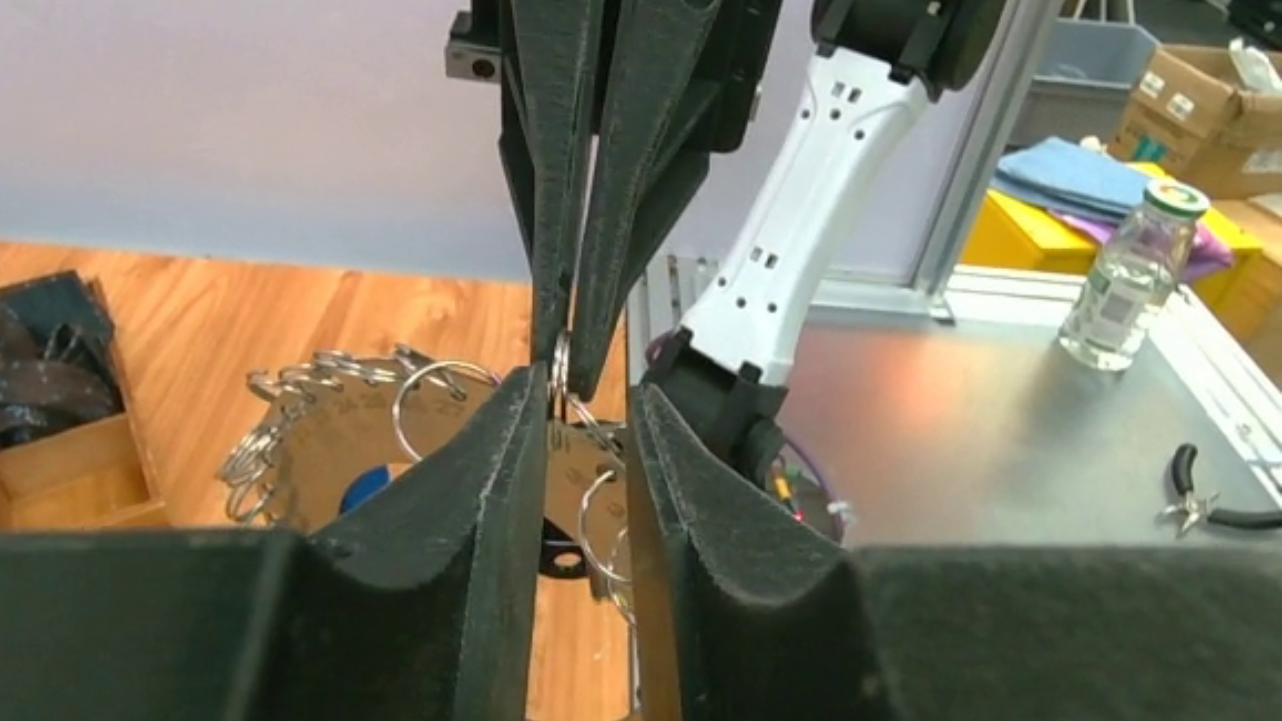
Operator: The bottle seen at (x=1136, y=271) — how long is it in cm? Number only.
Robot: 17.3
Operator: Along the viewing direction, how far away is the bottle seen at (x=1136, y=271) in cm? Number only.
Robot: 72.5
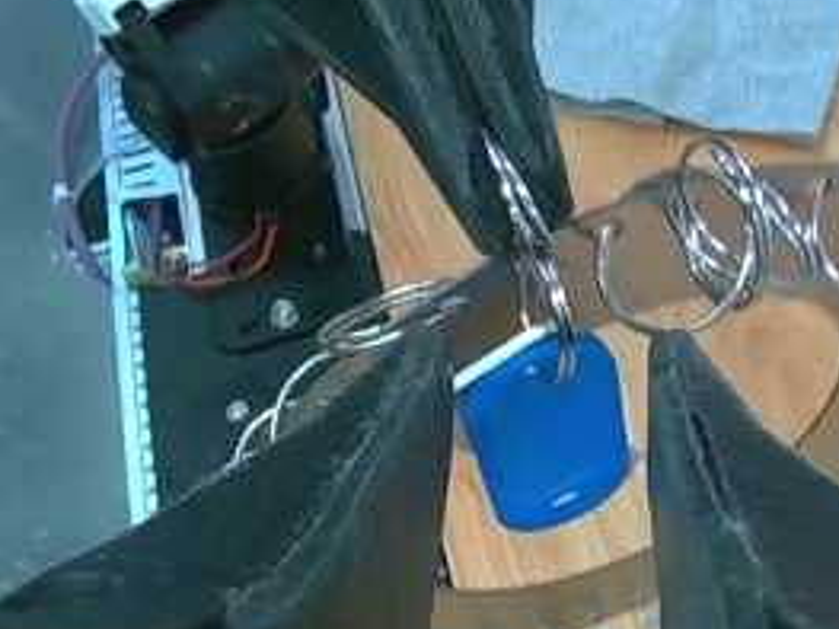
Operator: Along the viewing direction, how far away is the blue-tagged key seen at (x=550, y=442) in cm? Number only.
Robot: 16.7
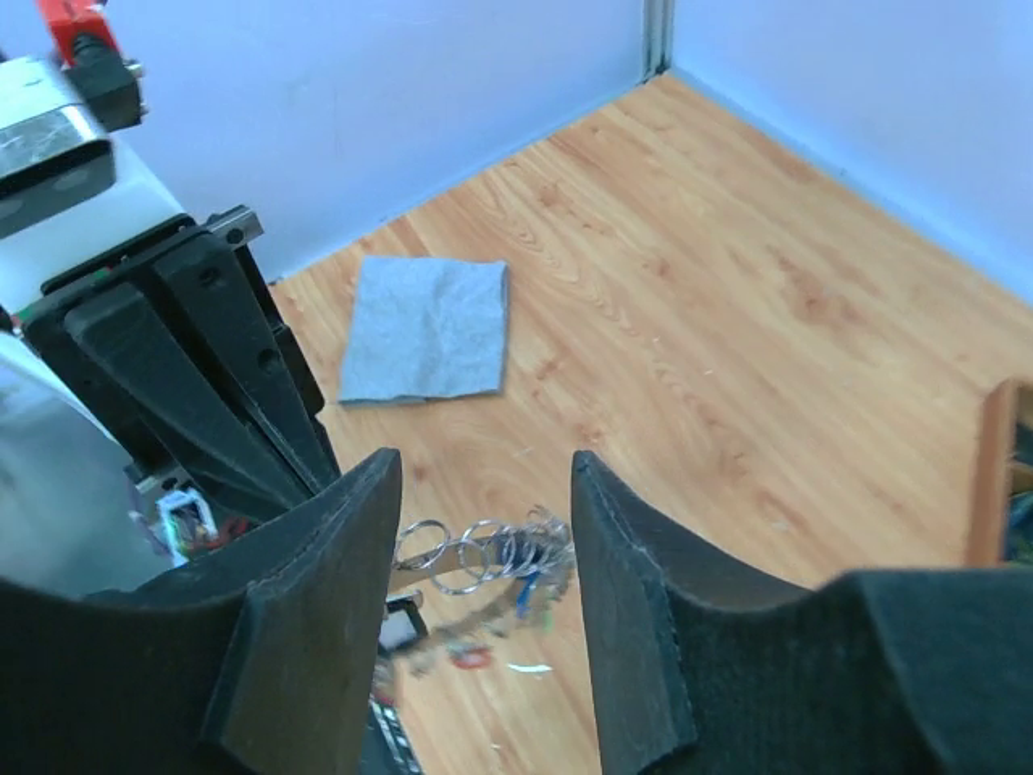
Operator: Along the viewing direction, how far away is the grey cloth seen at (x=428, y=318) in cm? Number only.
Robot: 68.8
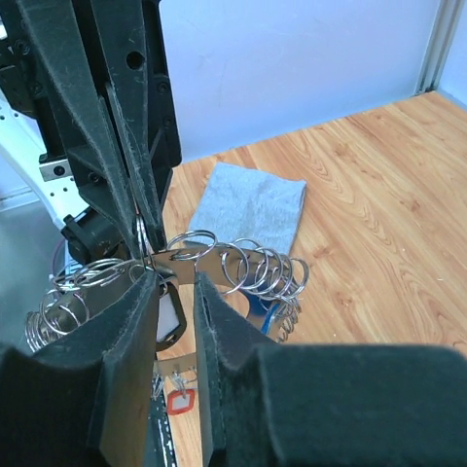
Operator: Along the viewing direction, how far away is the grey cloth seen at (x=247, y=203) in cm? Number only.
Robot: 65.1
